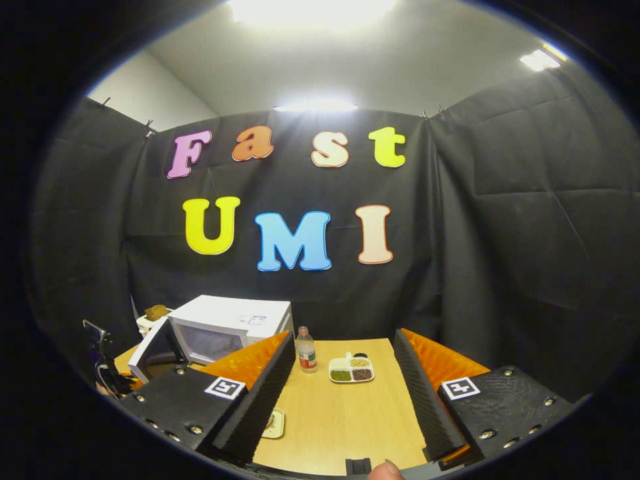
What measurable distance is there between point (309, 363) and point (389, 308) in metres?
0.504

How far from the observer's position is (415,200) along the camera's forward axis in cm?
94.9

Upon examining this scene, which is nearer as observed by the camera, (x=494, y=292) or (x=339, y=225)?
(x=494, y=292)

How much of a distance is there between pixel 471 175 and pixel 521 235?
0.379 m

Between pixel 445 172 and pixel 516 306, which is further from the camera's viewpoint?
pixel 445 172

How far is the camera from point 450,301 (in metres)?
0.722

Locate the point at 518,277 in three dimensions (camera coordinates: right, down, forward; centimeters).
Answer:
(62.6, 13.5, 44.7)

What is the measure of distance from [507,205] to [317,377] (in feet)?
3.091

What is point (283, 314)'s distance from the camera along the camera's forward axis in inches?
25.94

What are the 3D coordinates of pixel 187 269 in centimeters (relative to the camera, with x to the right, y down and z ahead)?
(-68.5, 16.0, 93.2)

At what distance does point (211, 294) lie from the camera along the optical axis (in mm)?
933

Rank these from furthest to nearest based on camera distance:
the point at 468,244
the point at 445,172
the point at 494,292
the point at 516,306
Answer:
the point at 445,172 → the point at 468,244 → the point at 494,292 → the point at 516,306

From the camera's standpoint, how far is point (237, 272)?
3.079ft

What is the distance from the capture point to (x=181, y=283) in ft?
3.058

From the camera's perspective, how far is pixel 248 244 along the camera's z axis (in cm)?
94.3

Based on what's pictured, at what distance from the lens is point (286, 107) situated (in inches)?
38.51

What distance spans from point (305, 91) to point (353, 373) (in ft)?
9.547

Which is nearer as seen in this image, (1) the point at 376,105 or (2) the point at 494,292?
(2) the point at 494,292

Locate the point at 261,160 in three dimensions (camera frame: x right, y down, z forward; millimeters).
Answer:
(-298, -439, 951)

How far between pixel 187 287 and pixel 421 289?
3.868ft

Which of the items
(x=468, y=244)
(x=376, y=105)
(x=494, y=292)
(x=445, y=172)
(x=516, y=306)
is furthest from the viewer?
(x=376, y=105)

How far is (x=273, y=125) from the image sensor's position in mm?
957

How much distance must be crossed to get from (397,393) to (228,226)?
3.307ft
